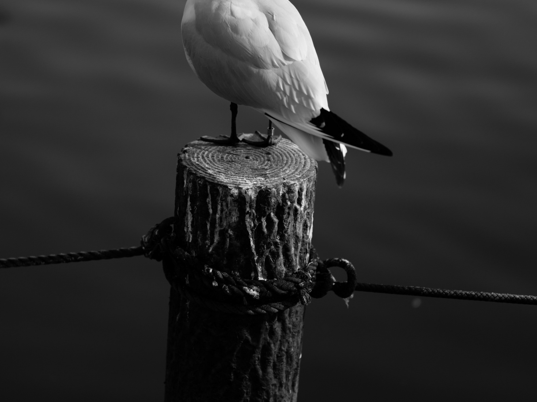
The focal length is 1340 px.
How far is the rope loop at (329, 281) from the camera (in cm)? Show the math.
Edge pixels: (315, 279), (356, 279)
Real size ≈ 8.3 cm
Apparent size = 356 - 315 = 41 px
Distance = focal length × real size / apparent size = 1340 × 8.3 / 41 = 271.3 cm
